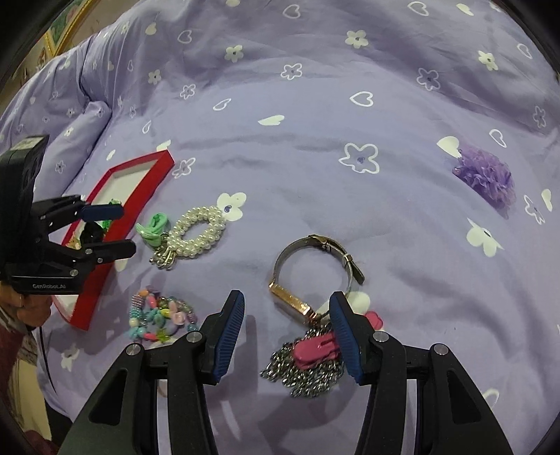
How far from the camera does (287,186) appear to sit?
0.662 ft

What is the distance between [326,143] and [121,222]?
26.9cm

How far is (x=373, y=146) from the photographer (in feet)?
0.652

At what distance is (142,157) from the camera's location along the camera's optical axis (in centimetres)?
30.2

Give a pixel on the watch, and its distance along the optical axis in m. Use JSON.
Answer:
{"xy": [314, 270], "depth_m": 0.154}

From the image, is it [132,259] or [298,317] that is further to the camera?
[132,259]

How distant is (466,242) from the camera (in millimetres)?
126

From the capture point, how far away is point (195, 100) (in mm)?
364

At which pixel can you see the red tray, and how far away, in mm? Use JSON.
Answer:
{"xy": [133, 202], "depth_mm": 234}

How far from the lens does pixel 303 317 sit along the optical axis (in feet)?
0.414

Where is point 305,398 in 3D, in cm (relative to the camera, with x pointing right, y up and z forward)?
(1.3, -9.7, 10.6)

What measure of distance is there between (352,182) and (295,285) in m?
0.108

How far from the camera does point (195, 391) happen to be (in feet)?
0.164

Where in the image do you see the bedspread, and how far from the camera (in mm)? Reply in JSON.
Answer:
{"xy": [314, 105], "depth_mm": 266}

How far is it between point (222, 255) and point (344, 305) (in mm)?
114

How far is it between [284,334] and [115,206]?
221 millimetres

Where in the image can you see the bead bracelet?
(161, 315)

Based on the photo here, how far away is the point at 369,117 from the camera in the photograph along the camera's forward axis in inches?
9.30

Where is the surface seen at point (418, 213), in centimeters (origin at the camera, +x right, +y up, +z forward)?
(11.1, 2.2, 15.4)

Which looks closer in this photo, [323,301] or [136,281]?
[323,301]

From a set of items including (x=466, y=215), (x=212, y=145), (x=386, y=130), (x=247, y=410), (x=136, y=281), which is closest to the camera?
(x=247, y=410)
